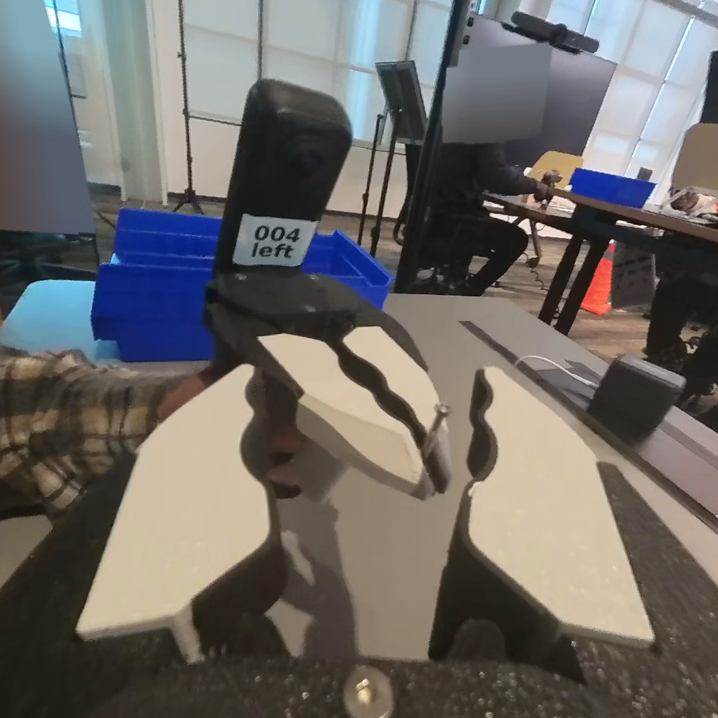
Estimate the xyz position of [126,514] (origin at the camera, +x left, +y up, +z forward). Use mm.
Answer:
(41, -28, 74)

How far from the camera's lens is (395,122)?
1.945m

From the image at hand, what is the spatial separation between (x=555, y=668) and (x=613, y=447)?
1.487 feet

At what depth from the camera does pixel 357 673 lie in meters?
0.048

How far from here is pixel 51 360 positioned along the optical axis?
283 millimetres

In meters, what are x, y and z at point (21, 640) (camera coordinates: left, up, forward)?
(0.045, -0.038, 0.055)

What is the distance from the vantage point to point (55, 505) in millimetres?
256

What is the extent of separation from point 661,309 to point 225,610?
279.6 cm

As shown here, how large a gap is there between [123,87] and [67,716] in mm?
4896

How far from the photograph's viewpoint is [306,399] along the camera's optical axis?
0.154 m

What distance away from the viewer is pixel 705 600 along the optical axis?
59 millimetres

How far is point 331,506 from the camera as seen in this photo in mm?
308

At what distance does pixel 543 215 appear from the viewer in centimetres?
230.9

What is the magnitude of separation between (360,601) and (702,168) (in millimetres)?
2172

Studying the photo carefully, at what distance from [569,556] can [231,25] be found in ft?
17.236

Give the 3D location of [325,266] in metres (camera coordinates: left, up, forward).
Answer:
(0.049, 0.131, 0.657)

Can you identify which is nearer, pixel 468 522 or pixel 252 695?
pixel 252 695

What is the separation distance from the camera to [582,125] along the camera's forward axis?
4460 millimetres

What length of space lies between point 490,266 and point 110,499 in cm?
272.4
